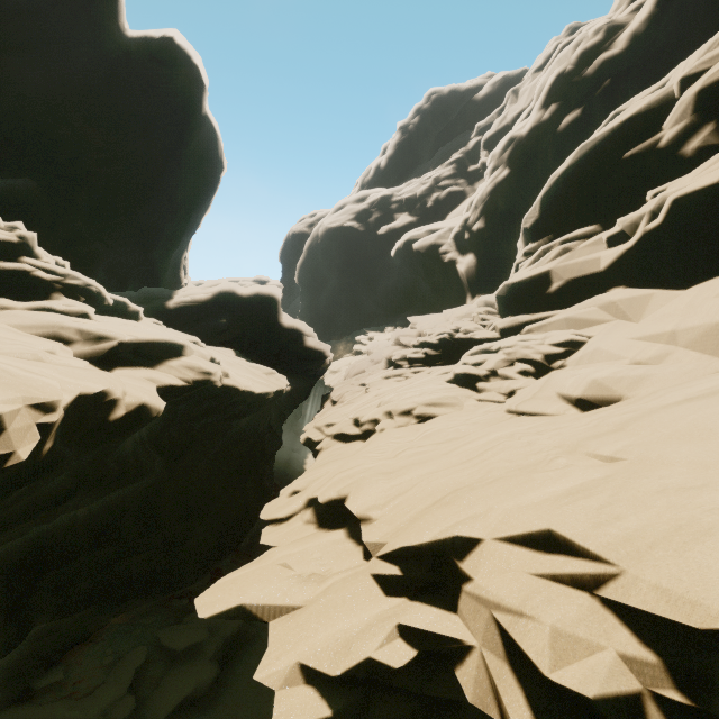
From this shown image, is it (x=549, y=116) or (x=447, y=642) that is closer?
(x=447, y=642)

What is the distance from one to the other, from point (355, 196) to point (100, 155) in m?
50.2

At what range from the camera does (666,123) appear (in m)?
13.1

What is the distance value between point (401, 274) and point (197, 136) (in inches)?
1096

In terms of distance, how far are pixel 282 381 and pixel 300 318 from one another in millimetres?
63647

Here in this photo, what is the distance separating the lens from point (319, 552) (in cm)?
533

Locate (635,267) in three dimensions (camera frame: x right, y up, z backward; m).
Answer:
(9.39, 3.12, -12.23)

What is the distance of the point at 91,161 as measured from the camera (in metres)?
28.0

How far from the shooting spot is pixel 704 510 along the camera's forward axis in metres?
2.83

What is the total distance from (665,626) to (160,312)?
2559 centimetres

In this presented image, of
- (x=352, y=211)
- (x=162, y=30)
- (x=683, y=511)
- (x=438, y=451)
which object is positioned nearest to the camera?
(x=683, y=511)

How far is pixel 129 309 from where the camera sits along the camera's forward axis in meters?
13.6

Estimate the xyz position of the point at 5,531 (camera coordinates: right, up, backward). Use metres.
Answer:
(-6.46, -3.14, -6.55)

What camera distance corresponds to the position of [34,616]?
895cm

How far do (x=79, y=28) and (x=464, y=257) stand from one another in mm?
35958

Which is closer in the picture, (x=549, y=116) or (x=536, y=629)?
(x=536, y=629)

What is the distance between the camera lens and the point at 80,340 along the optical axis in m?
8.63

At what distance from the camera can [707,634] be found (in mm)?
1974

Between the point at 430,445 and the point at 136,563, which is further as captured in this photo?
the point at 136,563

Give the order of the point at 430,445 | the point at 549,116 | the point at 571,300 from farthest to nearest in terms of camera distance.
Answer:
the point at 549,116, the point at 571,300, the point at 430,445

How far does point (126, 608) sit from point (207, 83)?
36.5 meters

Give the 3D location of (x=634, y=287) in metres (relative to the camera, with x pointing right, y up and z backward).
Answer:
(9.16, 2.42, -11.98)

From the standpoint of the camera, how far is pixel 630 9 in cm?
2920
